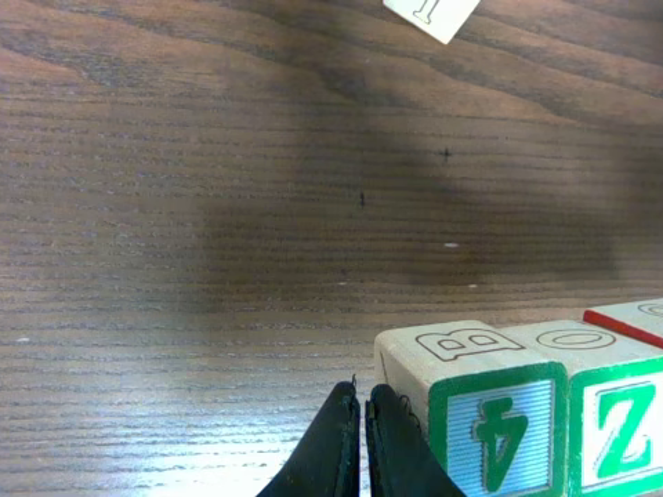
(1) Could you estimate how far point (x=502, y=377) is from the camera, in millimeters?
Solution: Approximately 79 millimeters.
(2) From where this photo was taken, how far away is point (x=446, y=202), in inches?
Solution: Approximately 6.7 inches.
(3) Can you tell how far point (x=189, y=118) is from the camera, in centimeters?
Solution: Approximately 15.7 centimeters.
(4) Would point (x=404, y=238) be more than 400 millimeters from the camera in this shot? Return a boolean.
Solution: False
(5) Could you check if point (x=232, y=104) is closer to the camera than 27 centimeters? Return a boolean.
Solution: True
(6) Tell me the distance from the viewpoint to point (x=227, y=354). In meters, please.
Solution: Approximately 0.153 meters.
